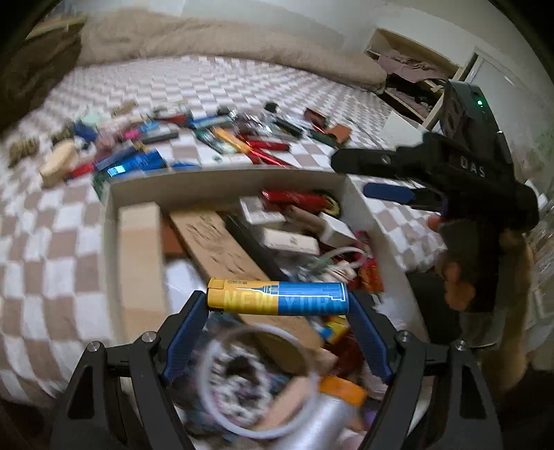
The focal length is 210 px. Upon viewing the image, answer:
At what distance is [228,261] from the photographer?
16.9cm

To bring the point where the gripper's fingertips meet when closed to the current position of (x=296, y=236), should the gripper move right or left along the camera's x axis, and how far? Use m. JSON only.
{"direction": "right", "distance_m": 0.022}

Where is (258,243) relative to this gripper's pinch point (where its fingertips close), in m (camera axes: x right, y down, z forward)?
(-0.014, -0.030, 0.059)

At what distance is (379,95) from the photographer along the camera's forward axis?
120.4 cm

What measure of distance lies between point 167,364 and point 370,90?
169.0 centimetres

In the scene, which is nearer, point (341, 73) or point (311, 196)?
point (311, 196)

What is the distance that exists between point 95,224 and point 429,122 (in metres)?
1.600

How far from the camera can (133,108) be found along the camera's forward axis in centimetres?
32.5

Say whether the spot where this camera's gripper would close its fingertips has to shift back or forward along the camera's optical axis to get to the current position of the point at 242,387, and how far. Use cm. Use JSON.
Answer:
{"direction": "back", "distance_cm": 1.9}

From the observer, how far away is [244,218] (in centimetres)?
19.9

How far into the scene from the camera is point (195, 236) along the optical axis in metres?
0.169

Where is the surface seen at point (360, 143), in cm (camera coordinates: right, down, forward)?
(23.3, -25.3, 50.0)

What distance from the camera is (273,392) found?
12.1 cm

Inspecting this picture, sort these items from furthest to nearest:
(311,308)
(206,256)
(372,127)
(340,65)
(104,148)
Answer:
(340,65), (372,127), (104,148), (206,256), (311,308)

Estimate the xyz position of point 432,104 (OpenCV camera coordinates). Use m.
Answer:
(1.130, -0.954, 0.968)

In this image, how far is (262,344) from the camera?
0.136 metres

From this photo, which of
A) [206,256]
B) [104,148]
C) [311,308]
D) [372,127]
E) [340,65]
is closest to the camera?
[311,308]

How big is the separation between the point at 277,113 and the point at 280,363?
1.638ft

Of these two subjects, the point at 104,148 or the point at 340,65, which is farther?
the point at 340,65

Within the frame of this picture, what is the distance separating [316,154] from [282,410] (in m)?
0.393

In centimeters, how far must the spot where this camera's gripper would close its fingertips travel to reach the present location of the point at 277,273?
4.8

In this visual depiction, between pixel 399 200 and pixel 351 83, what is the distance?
134.0cm

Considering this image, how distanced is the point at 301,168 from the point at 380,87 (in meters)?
1.544

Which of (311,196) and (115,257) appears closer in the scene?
(115,257)

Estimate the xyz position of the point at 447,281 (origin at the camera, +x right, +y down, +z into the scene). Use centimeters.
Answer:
(14.1, 3.6, 12.9)

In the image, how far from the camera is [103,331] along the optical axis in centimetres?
11.0

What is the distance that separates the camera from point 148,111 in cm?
32.9
